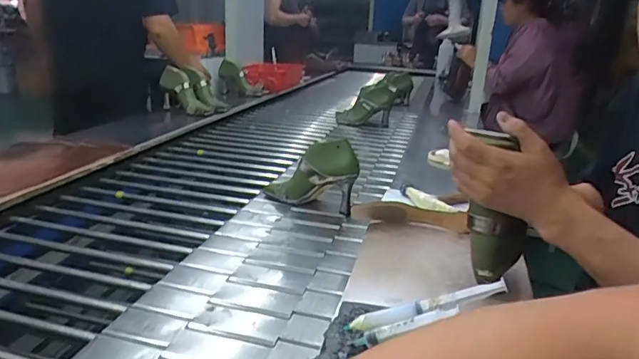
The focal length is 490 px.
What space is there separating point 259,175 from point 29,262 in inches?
24.09

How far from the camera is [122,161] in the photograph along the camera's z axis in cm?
136.4

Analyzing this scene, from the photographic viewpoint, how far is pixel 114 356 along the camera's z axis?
1.947 ft

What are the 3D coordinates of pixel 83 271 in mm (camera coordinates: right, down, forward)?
(-375, 147, 775)

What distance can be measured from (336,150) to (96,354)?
0.62 m

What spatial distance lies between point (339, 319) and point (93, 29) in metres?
1.87

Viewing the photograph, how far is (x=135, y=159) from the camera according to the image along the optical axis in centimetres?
139.9

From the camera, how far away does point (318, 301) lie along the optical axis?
734 millimetres

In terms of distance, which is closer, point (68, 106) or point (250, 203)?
point (250, 203)

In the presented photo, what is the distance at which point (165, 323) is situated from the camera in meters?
0.66

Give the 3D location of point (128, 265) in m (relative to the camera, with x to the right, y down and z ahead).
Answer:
(-0.322, 0.145, 0.823)

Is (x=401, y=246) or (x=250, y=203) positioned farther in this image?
(x=250, y=203)

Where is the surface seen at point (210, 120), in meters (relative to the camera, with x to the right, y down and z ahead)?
(-0.418, -0.225, 1.858)

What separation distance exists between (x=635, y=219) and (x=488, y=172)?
37.7 cm

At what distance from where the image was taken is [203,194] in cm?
113.1

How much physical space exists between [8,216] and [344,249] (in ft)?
2.18

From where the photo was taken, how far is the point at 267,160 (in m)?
1.47

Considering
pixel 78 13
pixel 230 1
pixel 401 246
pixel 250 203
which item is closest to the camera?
pixel 401 246

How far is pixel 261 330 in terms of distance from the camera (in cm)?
65.9

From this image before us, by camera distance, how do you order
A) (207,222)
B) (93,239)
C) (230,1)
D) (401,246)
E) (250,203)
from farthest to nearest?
(230,1)
(250,203)
(207,222)
(93,239)
(401,246)

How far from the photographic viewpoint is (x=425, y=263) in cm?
75.5

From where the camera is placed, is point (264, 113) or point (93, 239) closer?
point (93, 239)

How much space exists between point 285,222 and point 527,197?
22.59 inches
